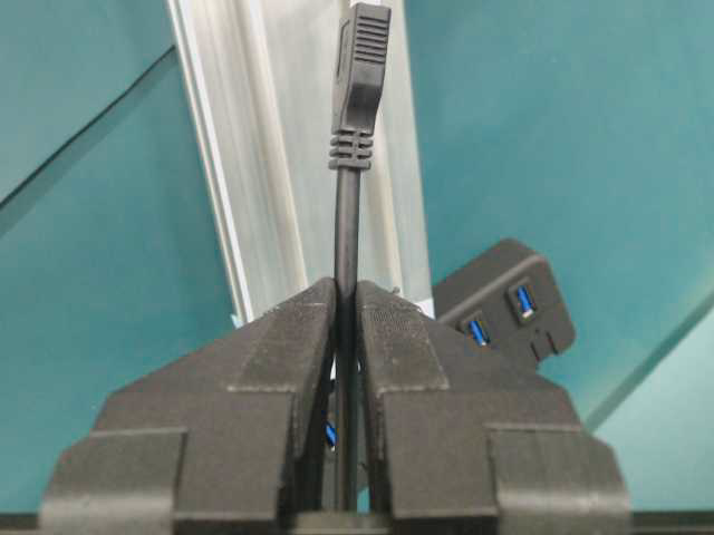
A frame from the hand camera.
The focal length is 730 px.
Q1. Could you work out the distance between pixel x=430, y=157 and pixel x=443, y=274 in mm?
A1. 44

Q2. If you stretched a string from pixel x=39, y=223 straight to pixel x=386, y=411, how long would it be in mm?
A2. 152

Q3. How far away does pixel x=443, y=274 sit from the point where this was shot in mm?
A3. 266

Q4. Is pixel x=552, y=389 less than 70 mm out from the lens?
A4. No.

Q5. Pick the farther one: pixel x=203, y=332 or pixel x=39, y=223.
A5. pixel x=203, y=332

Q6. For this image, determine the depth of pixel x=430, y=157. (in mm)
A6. 248

